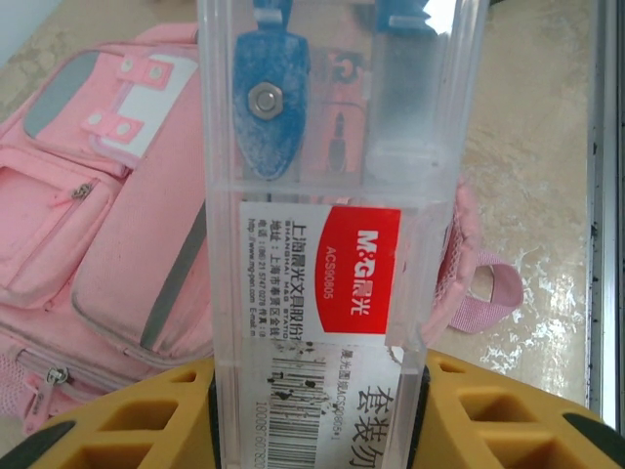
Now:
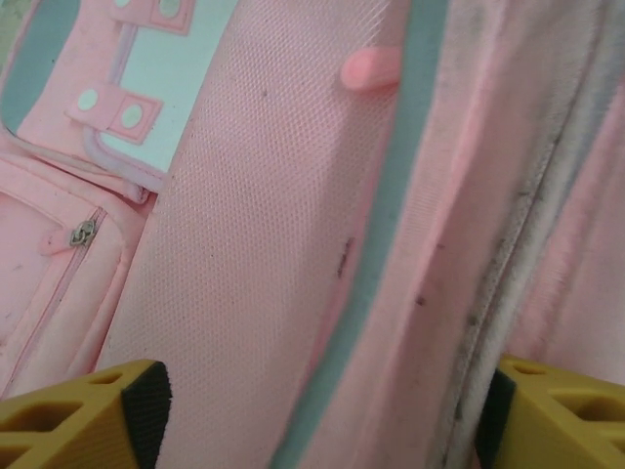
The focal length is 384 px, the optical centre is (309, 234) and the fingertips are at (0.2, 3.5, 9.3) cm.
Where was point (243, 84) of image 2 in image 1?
[193, 113]
